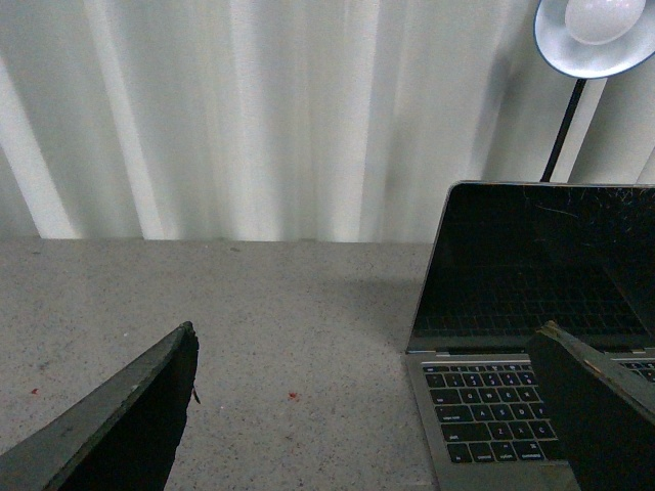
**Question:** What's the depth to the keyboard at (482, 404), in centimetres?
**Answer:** about 37.6 cm

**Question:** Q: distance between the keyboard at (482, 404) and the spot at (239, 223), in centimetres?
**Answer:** about 40.7 cm

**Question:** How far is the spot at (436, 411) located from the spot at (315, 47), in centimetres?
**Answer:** about 42.7 cm

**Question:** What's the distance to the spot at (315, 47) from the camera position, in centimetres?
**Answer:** about 49.2 cm

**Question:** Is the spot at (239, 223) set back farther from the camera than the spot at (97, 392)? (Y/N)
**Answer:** Y

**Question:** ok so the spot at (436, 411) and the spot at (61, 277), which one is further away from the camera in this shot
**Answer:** the spot at (61, 277)

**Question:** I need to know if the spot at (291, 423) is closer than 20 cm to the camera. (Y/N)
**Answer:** N

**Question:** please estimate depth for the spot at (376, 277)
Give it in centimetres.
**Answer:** about 55.3 cm

